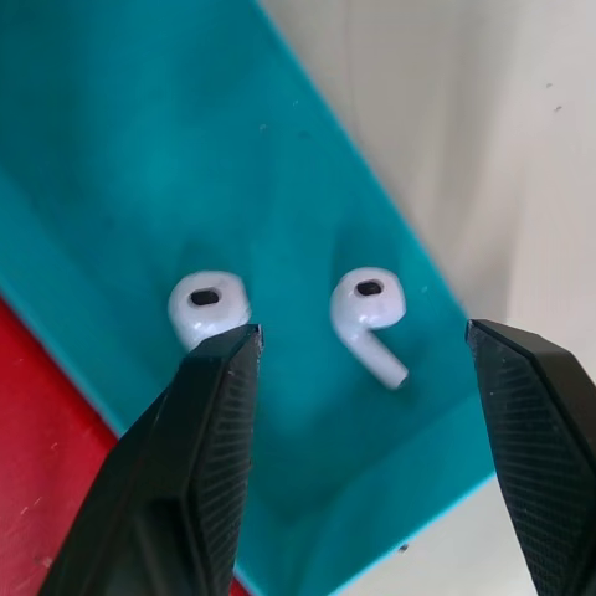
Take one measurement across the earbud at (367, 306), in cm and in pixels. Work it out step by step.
True size ~ 3.0 cm
Endpoints: (366, 267), (370, 371)
Apparent size = sqrt((370 - 366)**2 + (371 - 267)**2) = 104 px
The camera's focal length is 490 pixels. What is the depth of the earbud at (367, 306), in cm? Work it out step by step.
Distance from the camera = focal length * true size / apparent size = 490 * 3.0 / 104 = 14.1 cm
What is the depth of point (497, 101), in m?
0.15
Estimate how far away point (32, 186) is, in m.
0.14
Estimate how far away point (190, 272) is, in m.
0.14
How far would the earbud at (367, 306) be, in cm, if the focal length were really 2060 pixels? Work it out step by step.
Distance from the camera = focal length * true size / apparent size = 2060 * 3.0 / 104 = 59.4 cm
